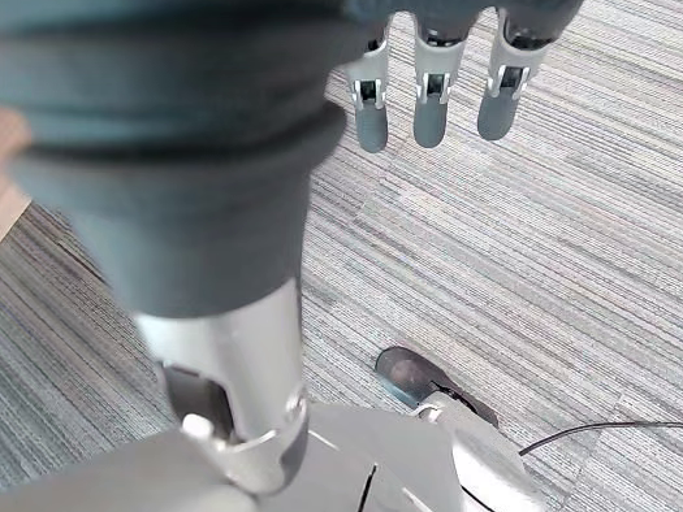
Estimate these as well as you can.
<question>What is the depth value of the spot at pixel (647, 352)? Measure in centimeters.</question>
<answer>about 51.9 cm</answer>
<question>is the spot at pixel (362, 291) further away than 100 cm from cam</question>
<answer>no</answer>
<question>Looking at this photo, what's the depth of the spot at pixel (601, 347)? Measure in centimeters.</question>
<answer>about 52.7 cm</answer>
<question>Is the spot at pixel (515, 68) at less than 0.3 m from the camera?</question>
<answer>yes</answer>
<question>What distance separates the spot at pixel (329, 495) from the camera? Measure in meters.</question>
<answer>about 0.122 m</answer>
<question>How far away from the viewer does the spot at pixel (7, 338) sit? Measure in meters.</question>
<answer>about 0.716 m</answer>
